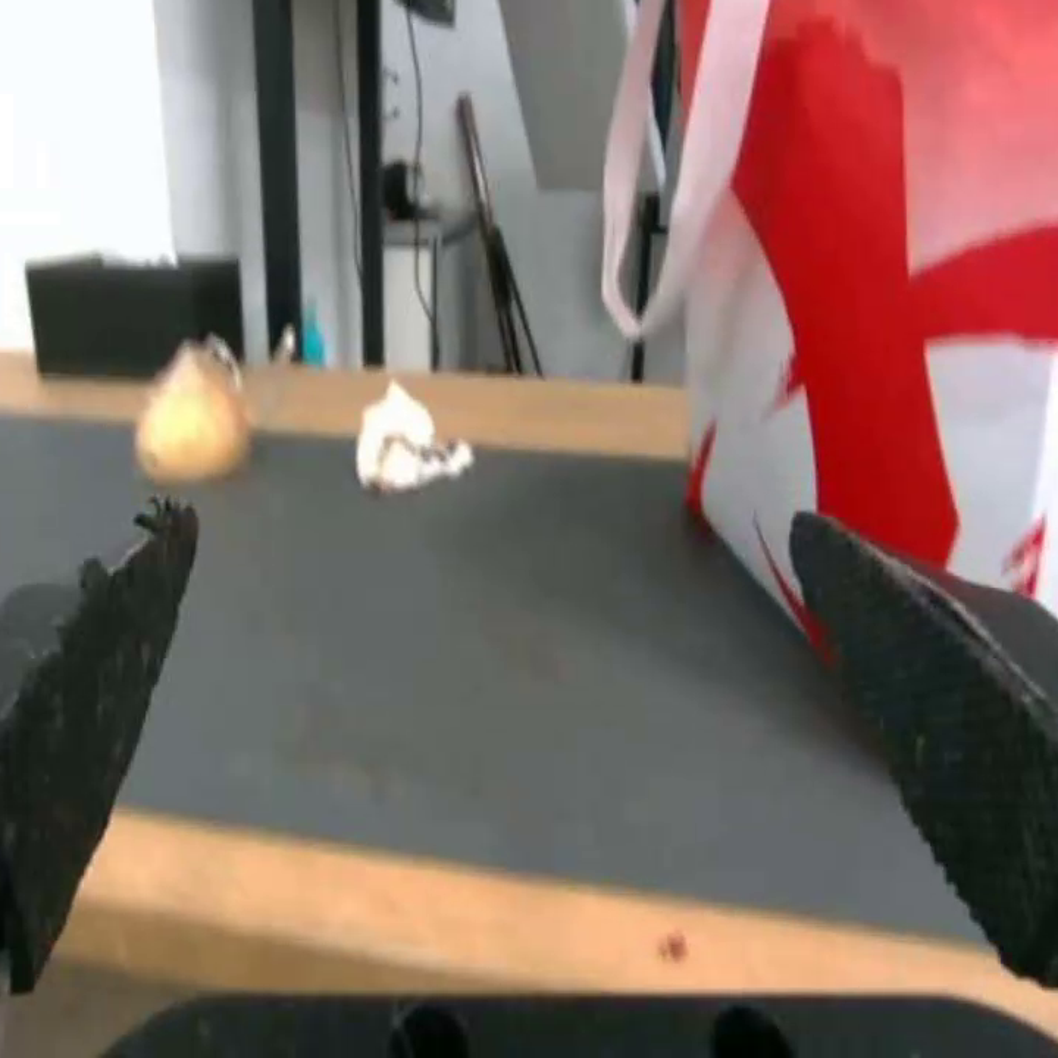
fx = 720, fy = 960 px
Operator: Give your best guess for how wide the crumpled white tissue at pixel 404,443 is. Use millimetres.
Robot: Just about 73mm.
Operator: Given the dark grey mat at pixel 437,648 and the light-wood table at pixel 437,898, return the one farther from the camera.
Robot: The dark grey mat is farther.
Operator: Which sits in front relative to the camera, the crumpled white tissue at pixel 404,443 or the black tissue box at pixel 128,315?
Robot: The crumpled white tissue is nearer.
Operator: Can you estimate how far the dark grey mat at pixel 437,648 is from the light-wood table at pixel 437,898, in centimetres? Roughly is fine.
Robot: ~13cm
